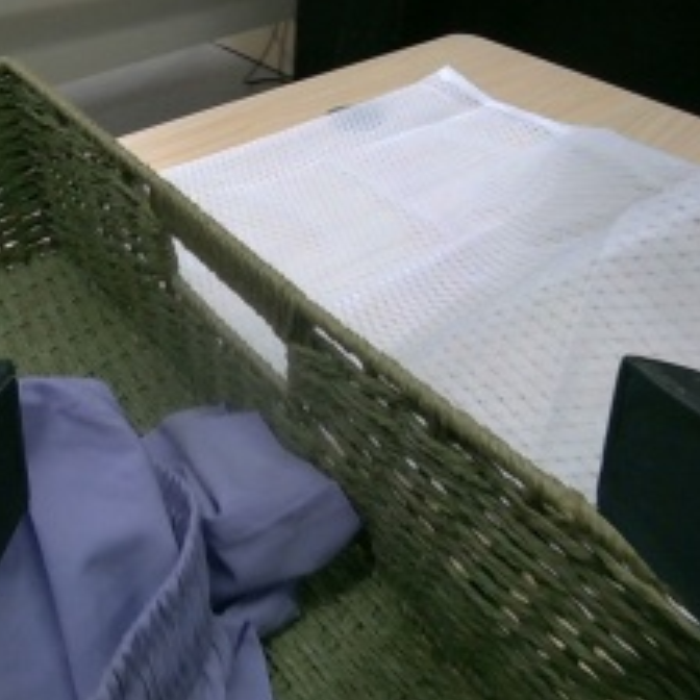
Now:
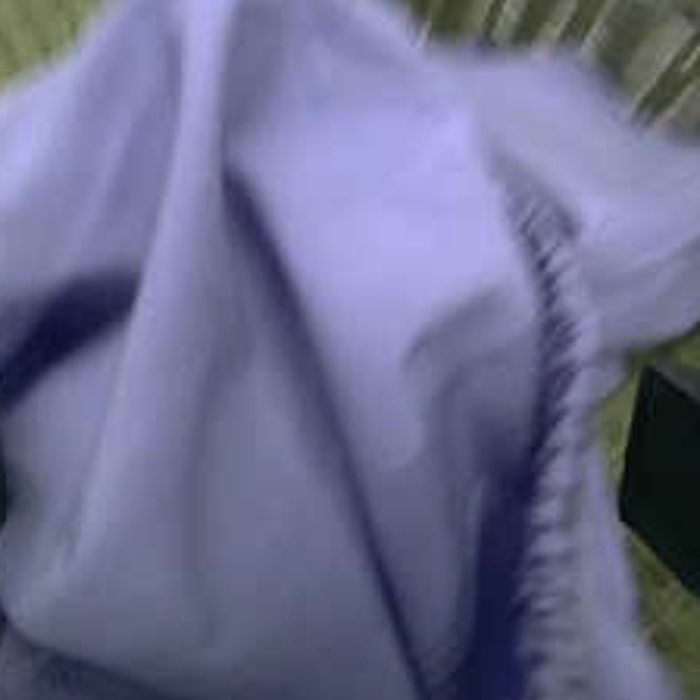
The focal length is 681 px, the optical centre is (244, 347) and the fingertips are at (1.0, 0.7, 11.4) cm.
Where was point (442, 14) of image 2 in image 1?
[208, 385]
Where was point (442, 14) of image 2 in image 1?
[208, 385]
